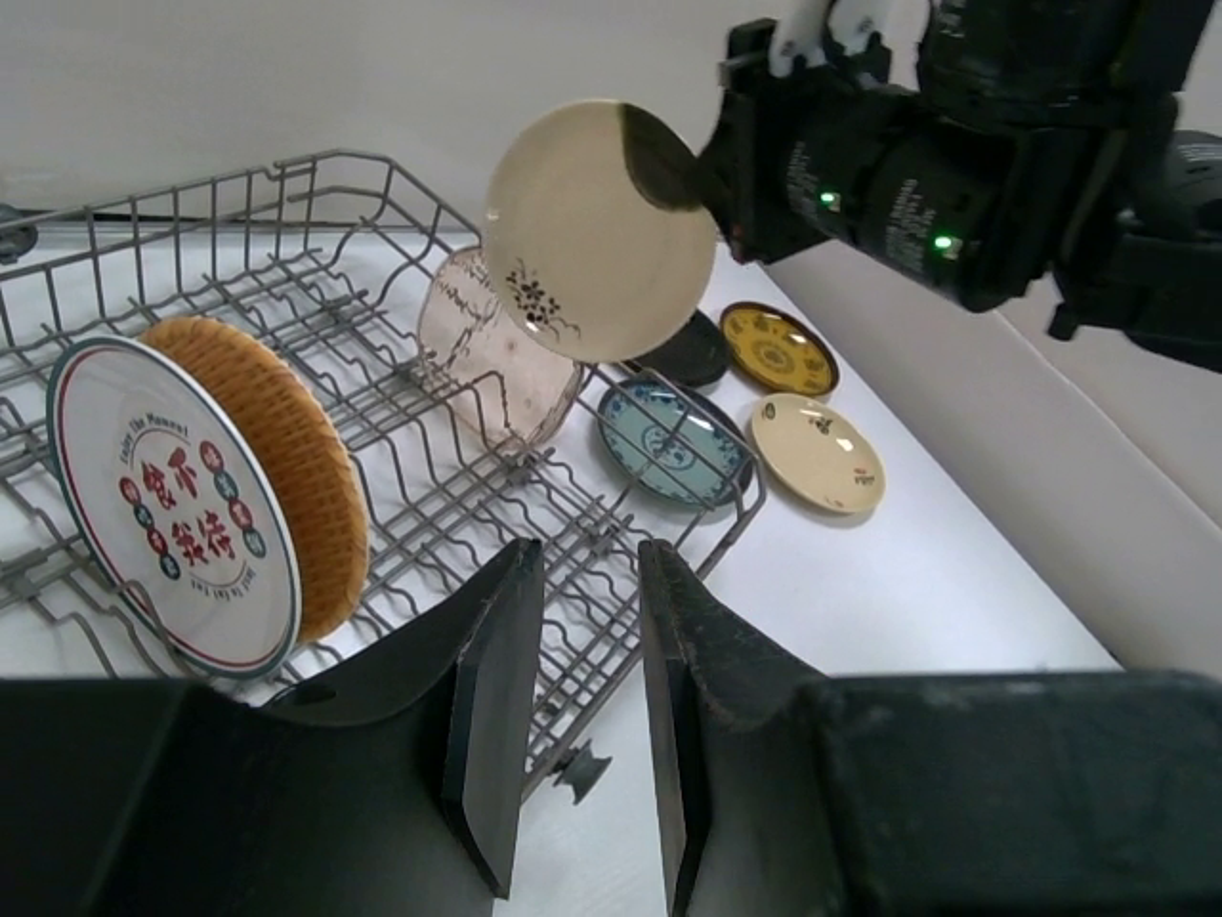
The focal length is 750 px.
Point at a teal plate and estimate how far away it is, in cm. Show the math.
Position in the image: (697, 453)
Edge pixels: (600, 406), (749, 480)
Size in the image = sqrt((749 - 600)^2 + (480 - 406)^2) = 166 px
Physical size ≈ 14.8 cm
Distance from the camera = focal length * physical size / size in the image = 750 * 14.8 / 166 = 66.9 cm
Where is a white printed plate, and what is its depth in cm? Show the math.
Position in the image: (167, 491)
Edge pixels: (85, 341), (263, 672)
Size in the image = sqrt((263 - 85)^2 + (672 - 341)^2) = 376 px
Physical size ≈ 17.2 cm
Distance from the camera = focal length * physical size / size in the image = 750 * 17.2 / 376 = 34.3 cm
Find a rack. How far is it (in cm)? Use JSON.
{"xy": [312, 253], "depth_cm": 64.0}
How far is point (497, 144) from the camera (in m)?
0.73
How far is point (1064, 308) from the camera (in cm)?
24.9
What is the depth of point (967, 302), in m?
0.26
